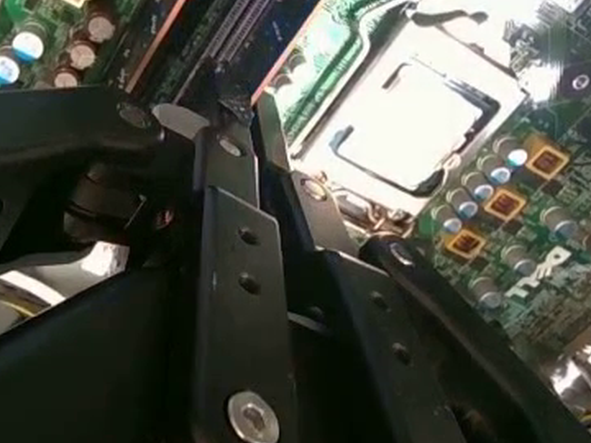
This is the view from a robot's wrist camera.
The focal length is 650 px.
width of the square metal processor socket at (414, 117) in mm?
55
